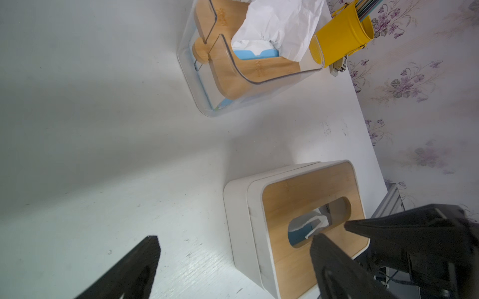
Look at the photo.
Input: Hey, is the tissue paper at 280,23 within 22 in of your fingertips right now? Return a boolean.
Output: true
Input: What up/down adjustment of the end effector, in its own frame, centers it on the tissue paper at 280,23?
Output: 5.0 in up
